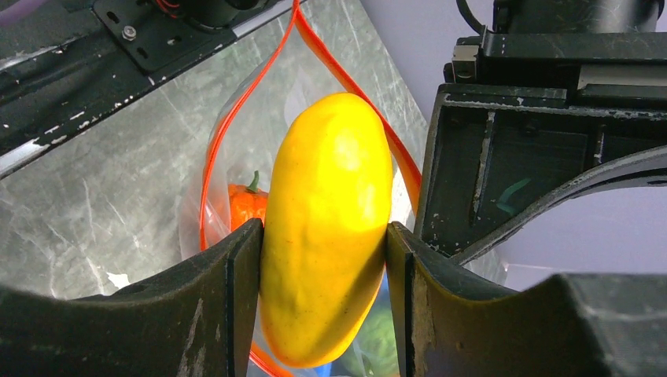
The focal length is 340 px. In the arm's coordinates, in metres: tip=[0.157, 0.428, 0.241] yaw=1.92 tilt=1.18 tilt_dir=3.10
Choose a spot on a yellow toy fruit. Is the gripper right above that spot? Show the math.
Yellow toy fruit: pixel (326, 228)
Going straight down, the gripper lands at: (326, 229)
Offset right in the image ≈ -0.016 m
Offset up in the image ≈ -0.001 m
Image right, in the arm's axes = (cos(yaw), sin(yaw)) = (cos(1.92), sin(1.92)) = (-0.342, 0.940)
Image up, in the arm's axes = (-sin(yaw), cos(yaw)) = (-0.940, -0.342)
Move = offset right * image right + offset up * image up = -0.016 * (-0.342, 0.940) + (-0.001) * (-0.940, -0.342) = (0.006, -0.015) m
New position = tip + move = (0.157, 0.428) + (0.006, -0.015) = (0.163, 0.413) m
Distance to move = sqrt(0.006^2 + (-0.015)^2) = 0.016 m
Lined up (within 0.02 m)? 0.016 < 0.02, so yes
